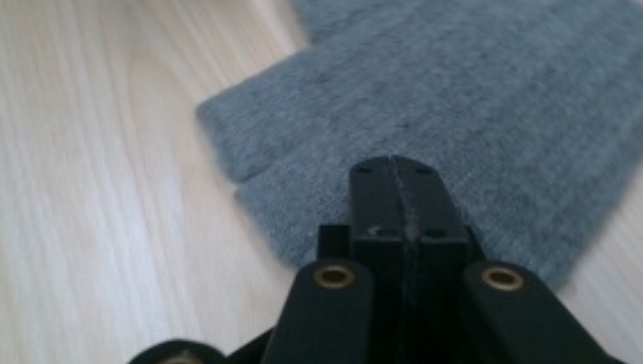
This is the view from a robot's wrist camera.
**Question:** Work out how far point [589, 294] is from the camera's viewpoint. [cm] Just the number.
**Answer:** 11.0

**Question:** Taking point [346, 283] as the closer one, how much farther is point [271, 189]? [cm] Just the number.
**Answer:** 3.7

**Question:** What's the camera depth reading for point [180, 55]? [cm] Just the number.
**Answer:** 14.4

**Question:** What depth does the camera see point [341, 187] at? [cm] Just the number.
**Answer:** 10.5

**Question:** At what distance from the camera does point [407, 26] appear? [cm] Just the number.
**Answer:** 12.8

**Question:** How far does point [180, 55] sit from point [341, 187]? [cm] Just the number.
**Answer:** 7.1

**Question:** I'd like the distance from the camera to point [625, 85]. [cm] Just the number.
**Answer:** 11.1

